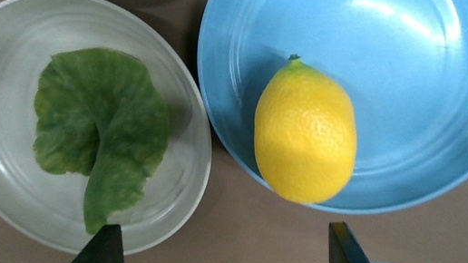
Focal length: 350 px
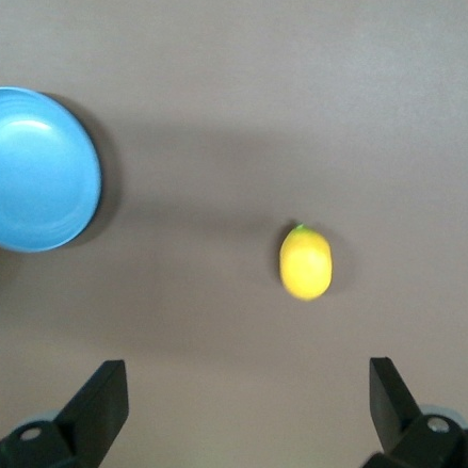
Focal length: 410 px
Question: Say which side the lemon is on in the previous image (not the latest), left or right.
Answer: right

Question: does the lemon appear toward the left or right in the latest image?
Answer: right

